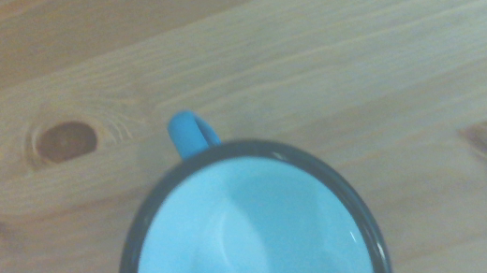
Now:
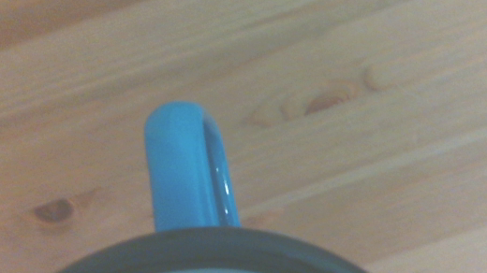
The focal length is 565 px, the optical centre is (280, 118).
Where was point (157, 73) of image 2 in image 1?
out of view
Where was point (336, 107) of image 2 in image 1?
out of view
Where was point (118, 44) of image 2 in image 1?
out of view
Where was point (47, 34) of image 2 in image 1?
out of view
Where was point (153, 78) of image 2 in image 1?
out of view
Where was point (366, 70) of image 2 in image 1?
out of view
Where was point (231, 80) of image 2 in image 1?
out of view
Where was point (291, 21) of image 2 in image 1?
out of view
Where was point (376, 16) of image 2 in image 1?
out of view
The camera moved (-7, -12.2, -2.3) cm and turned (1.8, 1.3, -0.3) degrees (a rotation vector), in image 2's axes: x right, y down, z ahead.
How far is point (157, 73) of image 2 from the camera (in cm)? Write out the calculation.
In image 1: out of view, so can't triangulate
Estimated depth ~ 35.2 cm
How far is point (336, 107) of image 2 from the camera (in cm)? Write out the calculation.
In image 1: out of view, so can't triangulate
Estimated depth ~ 33.6 cm
